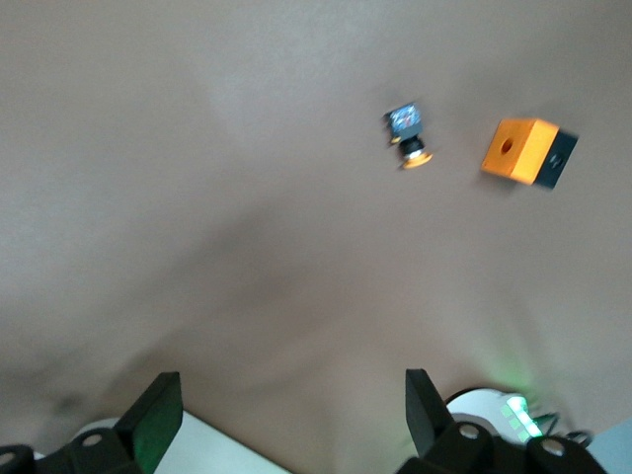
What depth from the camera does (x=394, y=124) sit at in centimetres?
48.4

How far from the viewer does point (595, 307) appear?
0.641 metres

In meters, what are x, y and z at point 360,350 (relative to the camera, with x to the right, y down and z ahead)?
(0.068, 0.178, 0.611)

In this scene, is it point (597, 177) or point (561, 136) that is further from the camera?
point (597, 177)

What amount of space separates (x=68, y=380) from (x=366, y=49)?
0.631m

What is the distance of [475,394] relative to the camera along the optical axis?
0.657 metres

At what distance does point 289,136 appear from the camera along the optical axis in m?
0.498

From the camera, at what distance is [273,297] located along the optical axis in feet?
1.854

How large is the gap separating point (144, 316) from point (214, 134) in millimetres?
280

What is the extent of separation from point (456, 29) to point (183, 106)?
1.174ft

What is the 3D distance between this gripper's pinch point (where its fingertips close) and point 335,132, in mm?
394

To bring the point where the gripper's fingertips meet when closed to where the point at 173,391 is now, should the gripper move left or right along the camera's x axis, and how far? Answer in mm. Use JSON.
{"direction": "left", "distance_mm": 43}

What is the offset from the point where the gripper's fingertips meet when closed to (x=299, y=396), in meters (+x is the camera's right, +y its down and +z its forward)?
(-0.019, 0.199, 0.460)

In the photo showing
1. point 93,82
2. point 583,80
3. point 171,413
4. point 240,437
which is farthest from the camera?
point 240,437

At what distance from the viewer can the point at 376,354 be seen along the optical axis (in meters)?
0.617

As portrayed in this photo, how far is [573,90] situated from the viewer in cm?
52.2

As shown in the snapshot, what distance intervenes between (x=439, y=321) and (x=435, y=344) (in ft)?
0.138

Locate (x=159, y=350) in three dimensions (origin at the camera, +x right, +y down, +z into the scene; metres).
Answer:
(-0.237, 0.167, 0.569)

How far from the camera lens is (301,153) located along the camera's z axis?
19.92 inches

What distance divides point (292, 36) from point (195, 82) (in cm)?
13.2

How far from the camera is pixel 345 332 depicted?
1.959ft

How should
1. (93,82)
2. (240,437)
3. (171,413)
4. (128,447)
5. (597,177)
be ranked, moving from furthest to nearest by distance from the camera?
(240,437) → (597,177) → (93,82) → (171,413) → (128,447)

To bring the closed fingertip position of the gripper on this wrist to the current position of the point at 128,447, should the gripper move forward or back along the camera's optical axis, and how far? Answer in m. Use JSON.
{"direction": "back", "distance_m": 0.051}

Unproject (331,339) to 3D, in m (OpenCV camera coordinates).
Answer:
(0.021, 0.157, 0.598)

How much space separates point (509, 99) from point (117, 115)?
1.675ft

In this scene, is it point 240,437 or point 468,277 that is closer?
point 468,277

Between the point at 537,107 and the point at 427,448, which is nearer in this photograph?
the point at 427,448
